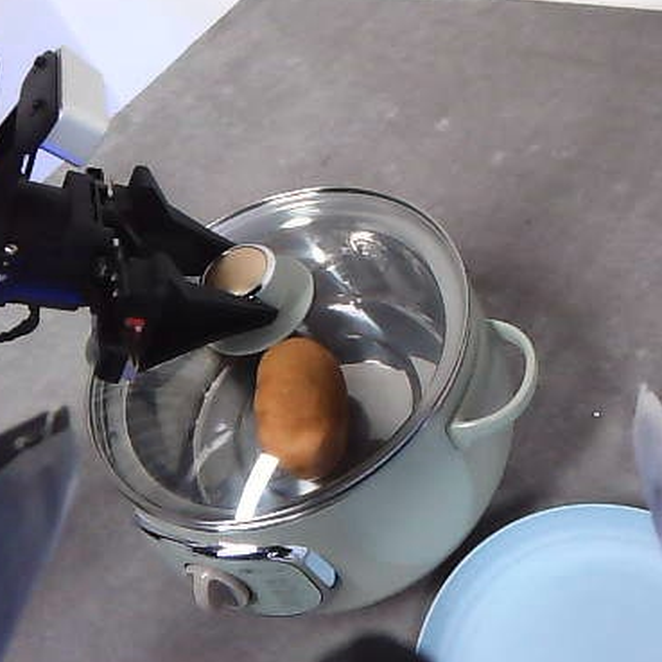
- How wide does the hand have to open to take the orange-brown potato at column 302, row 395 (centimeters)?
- about 5.6 cm
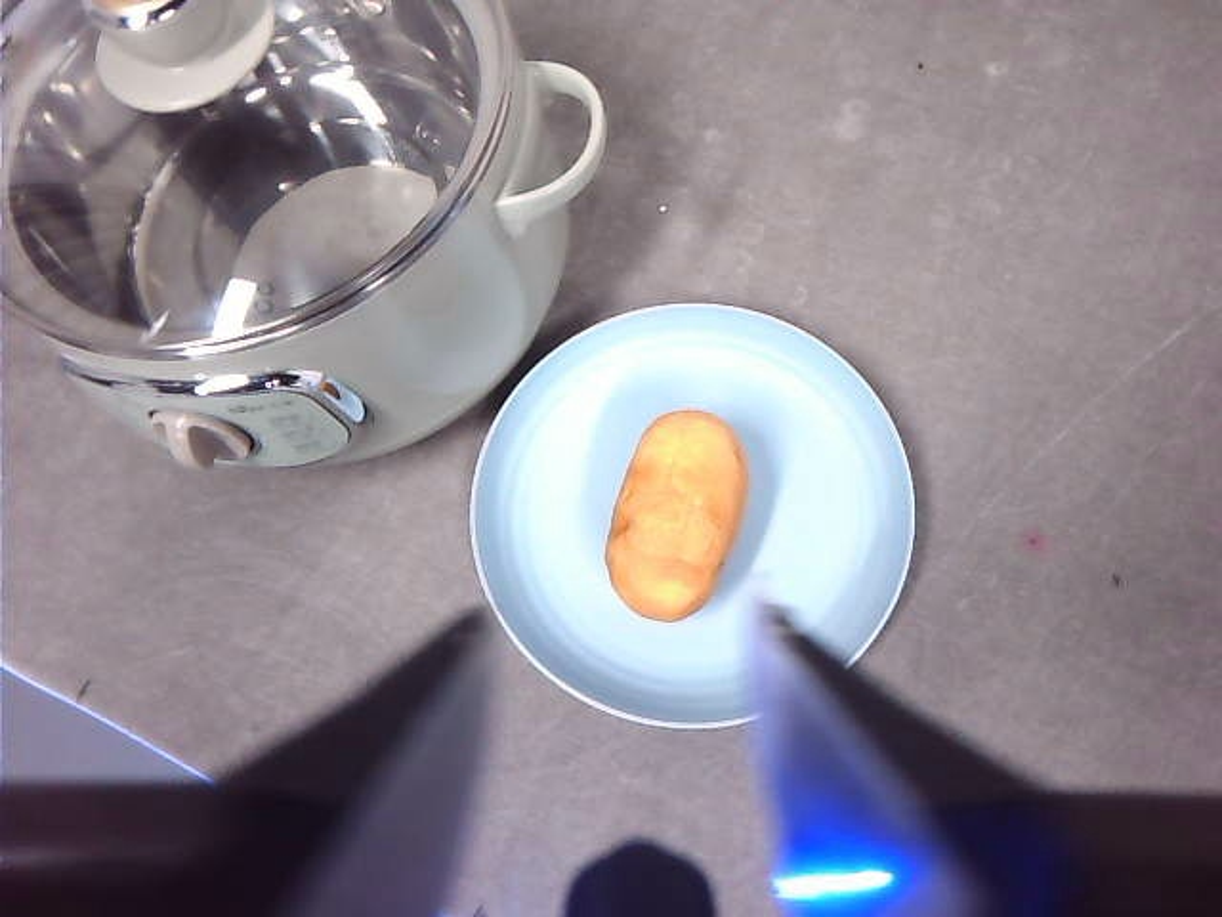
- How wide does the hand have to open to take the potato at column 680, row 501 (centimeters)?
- about 5.3 cm
